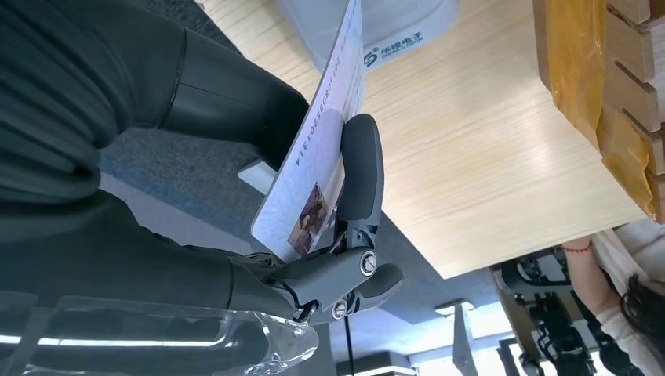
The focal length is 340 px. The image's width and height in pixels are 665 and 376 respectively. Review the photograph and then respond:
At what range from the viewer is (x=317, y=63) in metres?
0.199

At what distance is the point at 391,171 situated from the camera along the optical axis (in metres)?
0.331

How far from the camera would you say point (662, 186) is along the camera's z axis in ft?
0.558

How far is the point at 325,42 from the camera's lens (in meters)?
0.185
